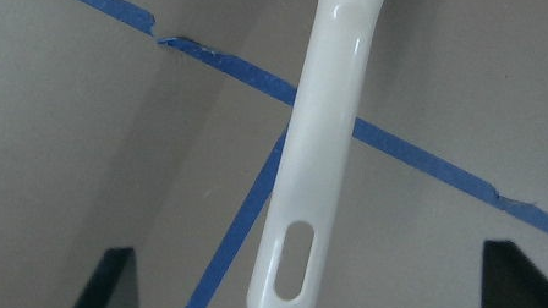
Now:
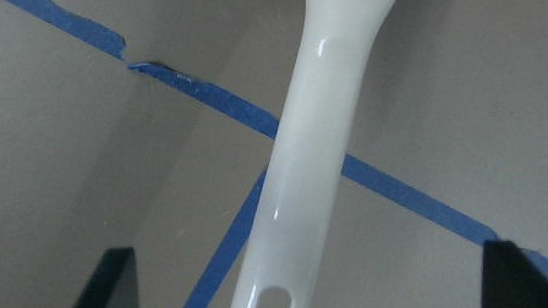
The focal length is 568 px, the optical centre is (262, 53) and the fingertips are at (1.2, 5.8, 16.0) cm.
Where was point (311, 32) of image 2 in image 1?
[326, 0]
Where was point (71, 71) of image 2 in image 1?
[106, 47]
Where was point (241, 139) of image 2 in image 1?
[261, 106]
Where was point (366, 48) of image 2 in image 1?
[374, 14]
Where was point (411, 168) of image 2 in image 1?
[415, 129]
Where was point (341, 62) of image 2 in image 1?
[353, 27]
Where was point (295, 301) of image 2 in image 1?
[317, 233]
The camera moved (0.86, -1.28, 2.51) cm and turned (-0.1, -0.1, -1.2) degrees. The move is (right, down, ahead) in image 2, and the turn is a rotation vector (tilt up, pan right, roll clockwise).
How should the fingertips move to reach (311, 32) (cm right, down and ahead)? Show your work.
Match in image 1: (326, 0)
Lens distortion: small
Without the rotation = (326, 0) rotated by (0.1, 0.1, 1.2) degrees = (328, 0)
Disparity in y = 0 - 32 = -32 px
Pixels from centre = 0 - 53 = -53 px
Depth = (focal length * move down - pixels from centre * move ahead) / disparity = (568 * (-1.28) - (-53) * 2.51) / (-32) = (-727.04 - (-133.03)) / (-32) = -594.01 / (-32) = 18.6 cm
Right of the camera = (x - centre x) * depth / focal length = (311 - 262) * 18.6 / 568 = 1.6 cm
Down from the camera = (y - centre y) * depth / focal length = (32 - 53) * 18.6 / 568 = -0.7 cm
From the fingertips = (right, down, depth) - fingertips = (1.6, -0.7, 18.6) - (1.2, 5.8, 16.0) = (0.4, -6.5, 2.6) cm
Between the fingers? no
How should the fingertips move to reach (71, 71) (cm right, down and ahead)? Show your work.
Match in image 1: (106, 47)
Lens distortion: small
Without the rotation = (106, 47) rotated by (0.1, 0.1, 1.2) degrees = (107, 43)
Disparity in x = 107 - 71 = 36 px
Pixels from centre = 107 - 262 = -155 px
Depth = (focal length * move right - pixels from centre * move ahead) / disparity = (568 * 0.86 - (-155) * 2.51) / 36 = (488.48 - (-389.05)) / 36 = 877.53 / 36 = 24.4 cm
Right of the camera = (x - centre x) * depth / focal length = (71 - 262) * 24.4 / 568 = -8.2 cm
Down from the camera = (y - centre y) * depth / focal length = (71 - 53) * 24.4 / 568 = 0.8 cm
From the fingertips = (right, down, depth) - fingertips = (-8.2, 0.8, 24.4) - (1.2, 5.8, 16.0) = (-9.4, -5.0, 8.4) cm
Between the fingers? no
